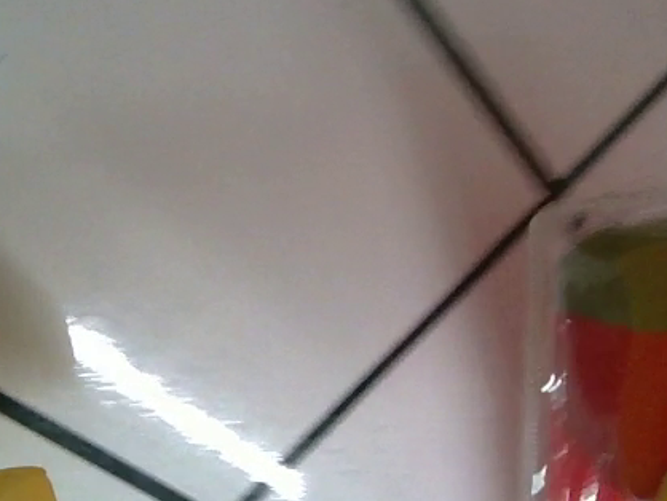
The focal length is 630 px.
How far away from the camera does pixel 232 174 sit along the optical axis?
0.357 feet

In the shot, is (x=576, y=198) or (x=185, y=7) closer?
(x=185, y=7)

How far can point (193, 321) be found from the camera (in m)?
0.116

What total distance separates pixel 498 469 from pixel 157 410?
0.282 feet

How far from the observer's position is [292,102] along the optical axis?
4.24 inches

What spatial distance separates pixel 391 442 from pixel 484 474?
3.0 centimetres

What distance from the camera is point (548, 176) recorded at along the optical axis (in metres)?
0.129

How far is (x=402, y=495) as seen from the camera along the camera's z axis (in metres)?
0.147

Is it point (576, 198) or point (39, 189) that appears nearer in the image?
point (39, 189)

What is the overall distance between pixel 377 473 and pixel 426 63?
0.089m

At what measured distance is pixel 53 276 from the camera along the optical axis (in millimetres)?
105

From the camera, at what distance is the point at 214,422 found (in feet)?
0.408

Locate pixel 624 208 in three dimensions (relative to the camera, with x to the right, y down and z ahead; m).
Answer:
(0.064, -0.009, 0.138)

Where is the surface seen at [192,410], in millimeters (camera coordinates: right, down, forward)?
(-27, 31, 122)

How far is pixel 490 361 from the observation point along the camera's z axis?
0.141m

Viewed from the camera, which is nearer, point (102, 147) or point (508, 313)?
point (102, 147)

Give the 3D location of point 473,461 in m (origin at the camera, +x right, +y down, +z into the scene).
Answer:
(0.034, 0.051, 0.151)

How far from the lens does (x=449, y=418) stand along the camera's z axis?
144mm
